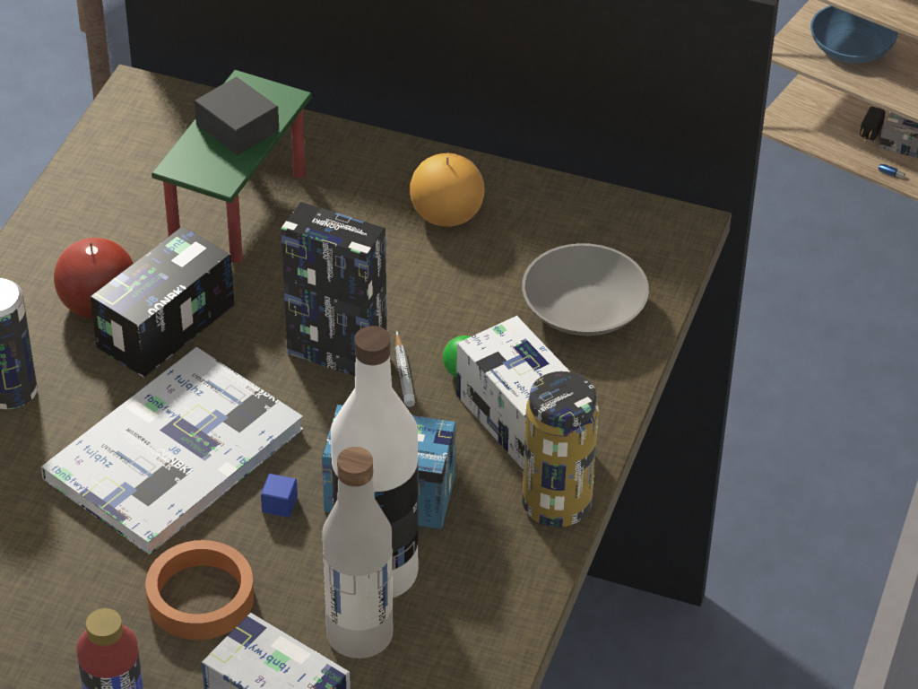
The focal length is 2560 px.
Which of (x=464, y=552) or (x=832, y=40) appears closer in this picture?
(x=464, y=552)

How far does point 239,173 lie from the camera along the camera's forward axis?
2588 mm

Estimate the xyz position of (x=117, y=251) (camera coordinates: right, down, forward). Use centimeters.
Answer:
(-34.0, -9.2, 255.4)

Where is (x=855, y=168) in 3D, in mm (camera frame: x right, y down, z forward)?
(592, -263, 3827)

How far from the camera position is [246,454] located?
243.4cm

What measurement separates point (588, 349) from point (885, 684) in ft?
2.557

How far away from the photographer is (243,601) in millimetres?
2302

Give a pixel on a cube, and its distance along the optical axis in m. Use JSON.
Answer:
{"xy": [279, 495], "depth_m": 2.386}

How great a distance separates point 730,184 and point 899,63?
1118 mm

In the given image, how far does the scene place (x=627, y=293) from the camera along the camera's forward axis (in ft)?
8.541

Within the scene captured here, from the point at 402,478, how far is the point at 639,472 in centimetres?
92.2

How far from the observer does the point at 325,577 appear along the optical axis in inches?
88.03

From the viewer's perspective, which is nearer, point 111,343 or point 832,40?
point 111,343

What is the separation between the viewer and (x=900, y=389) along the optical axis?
351.6cm

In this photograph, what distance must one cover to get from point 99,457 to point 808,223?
1597 mm

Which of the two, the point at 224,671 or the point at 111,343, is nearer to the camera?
the point at 224,671

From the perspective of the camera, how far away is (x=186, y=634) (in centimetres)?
229.7

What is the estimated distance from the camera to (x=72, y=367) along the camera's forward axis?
2537 mm

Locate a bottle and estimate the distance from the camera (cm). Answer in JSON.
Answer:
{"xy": [358, 562], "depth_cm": 219.4}
